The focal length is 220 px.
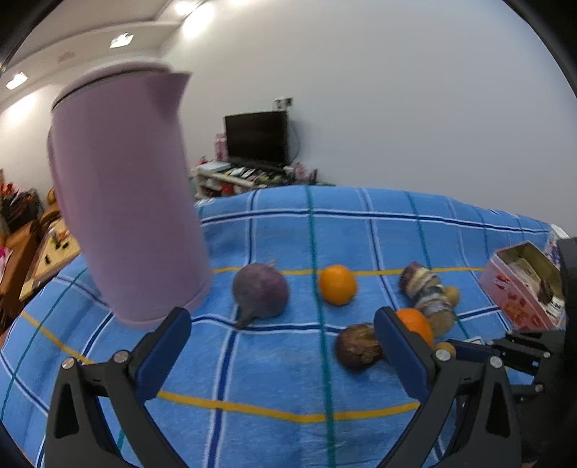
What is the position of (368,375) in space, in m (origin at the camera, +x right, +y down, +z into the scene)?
(0.066, 0.099, 0.140)

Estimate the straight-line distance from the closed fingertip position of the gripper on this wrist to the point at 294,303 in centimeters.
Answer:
8.3

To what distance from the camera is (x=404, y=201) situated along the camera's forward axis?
286 millimetres

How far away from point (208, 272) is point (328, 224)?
15.5 cm

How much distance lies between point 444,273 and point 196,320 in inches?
11.86

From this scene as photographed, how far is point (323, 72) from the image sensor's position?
3.837ft

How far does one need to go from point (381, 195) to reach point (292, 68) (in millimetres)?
1644

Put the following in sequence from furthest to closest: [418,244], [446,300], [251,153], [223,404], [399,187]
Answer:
[251,153]
[399,187]
[418,244]
[446,300]
[223,404]

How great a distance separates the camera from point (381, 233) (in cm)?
26.6

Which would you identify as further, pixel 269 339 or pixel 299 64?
pixel 299 64

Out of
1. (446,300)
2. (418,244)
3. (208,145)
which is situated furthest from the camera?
(208,145)

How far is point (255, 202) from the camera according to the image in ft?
0.959

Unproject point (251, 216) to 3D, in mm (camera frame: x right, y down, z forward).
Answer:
(-40, -40, 286)

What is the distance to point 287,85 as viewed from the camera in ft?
4.597

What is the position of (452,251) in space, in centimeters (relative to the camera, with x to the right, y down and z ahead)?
(25.1, 0.7, 25.5)

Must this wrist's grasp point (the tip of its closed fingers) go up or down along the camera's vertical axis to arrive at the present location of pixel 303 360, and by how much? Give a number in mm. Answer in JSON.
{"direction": "down", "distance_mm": 54}

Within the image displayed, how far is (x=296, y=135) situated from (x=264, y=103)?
0.464 m

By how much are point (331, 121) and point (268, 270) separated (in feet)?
4.916

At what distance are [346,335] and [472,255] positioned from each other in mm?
272

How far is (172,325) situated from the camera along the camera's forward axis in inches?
3.40

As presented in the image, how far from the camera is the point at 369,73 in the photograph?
0.978 meters

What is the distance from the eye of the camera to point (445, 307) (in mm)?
150

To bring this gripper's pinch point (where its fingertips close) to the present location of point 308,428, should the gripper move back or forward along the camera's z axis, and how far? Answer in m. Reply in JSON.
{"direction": "back", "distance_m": 0.023}

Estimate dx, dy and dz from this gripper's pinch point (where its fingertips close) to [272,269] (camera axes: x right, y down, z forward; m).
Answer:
(-0.008, -0.015, 0.061)

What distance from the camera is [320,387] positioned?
0.134 meters

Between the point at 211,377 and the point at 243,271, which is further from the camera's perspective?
the point at 243,271

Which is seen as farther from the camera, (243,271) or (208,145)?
(208,145)
